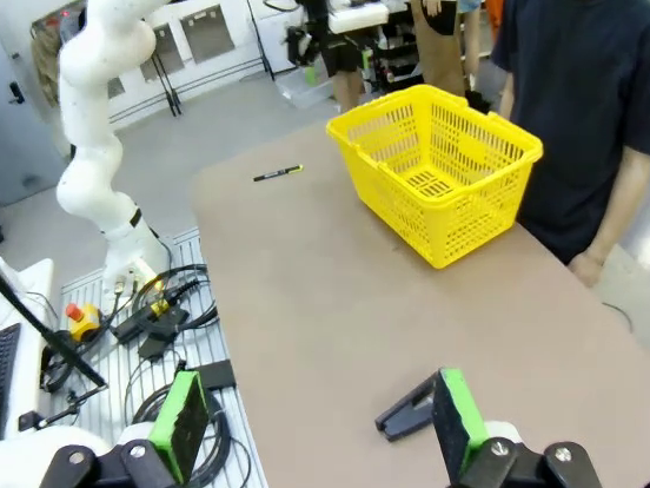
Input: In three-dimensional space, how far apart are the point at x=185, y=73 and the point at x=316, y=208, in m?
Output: 3.834 m
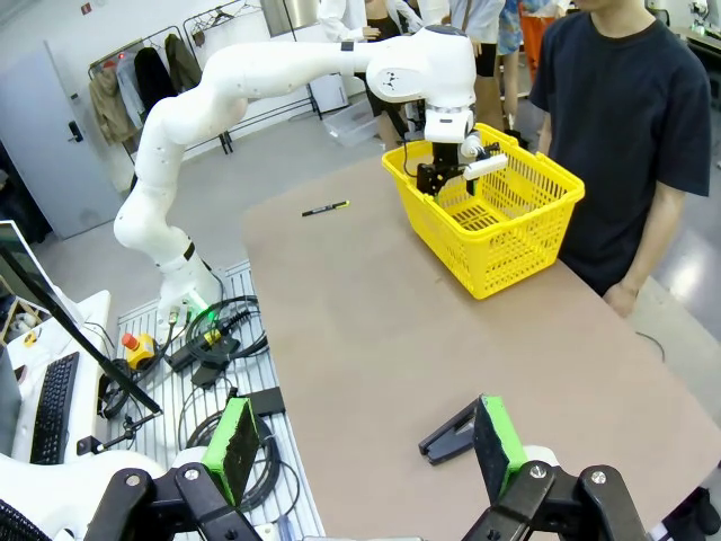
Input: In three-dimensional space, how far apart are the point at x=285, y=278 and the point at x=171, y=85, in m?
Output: 3.728 m
